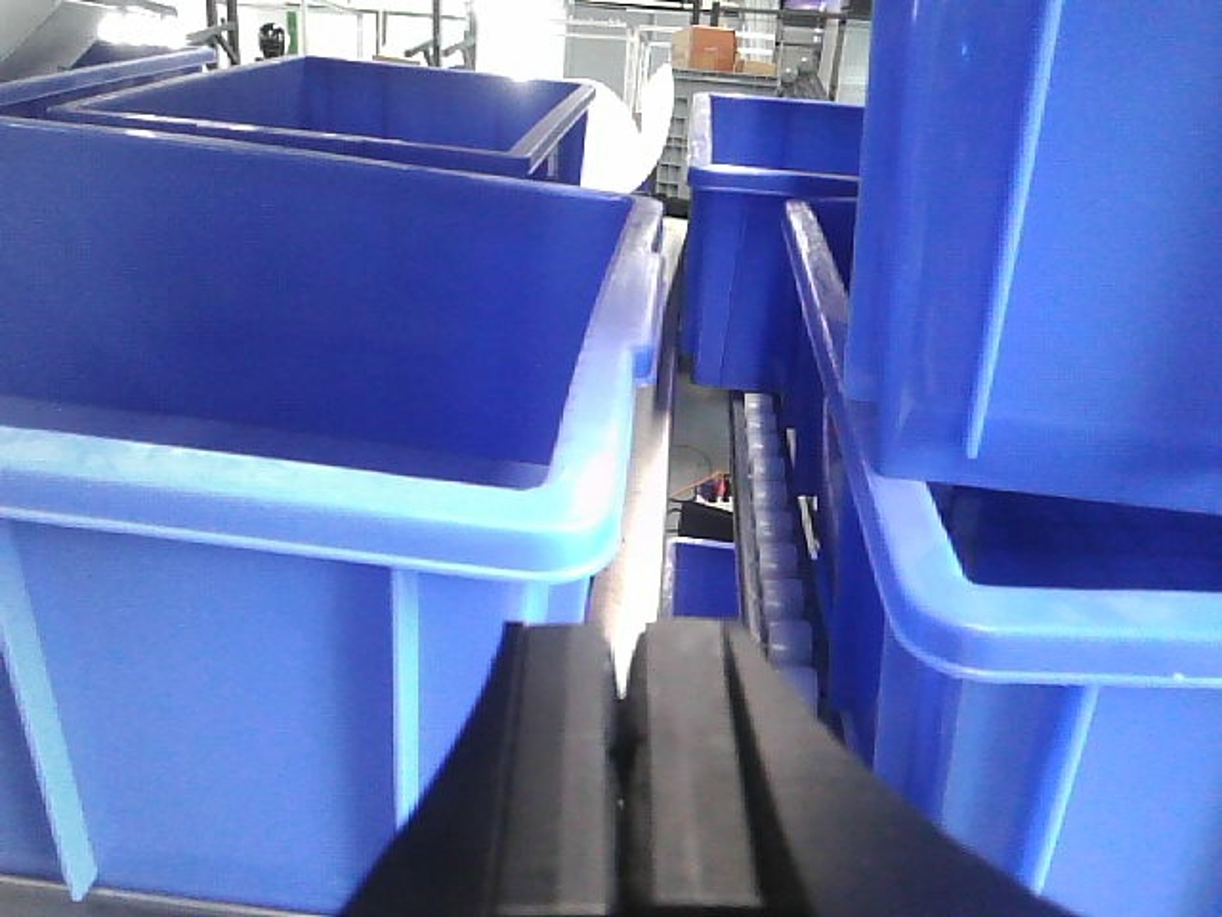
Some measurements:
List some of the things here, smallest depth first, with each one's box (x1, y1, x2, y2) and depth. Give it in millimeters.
1. blue plastic bin: [790, 204, 1222, 917]; 238 mm
2. blue plastic bin: [846, 0, 1222, 514]; 250 mm
3. blue plastic bin: [0, 120, 661, 911]; 569 mm
4. blue plastic bin: [0, 48, 216, 118]; 767 mm
5. blue plastic bin: [53, 57, 594, 185]; 1037 mm
6. blue plastic bin: [682, 94, 863, 394]; 1069 mm

